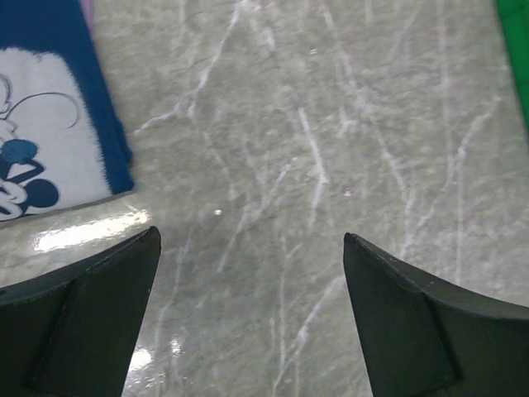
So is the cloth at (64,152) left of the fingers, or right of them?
Left

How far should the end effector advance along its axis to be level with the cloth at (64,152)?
13 centimetres

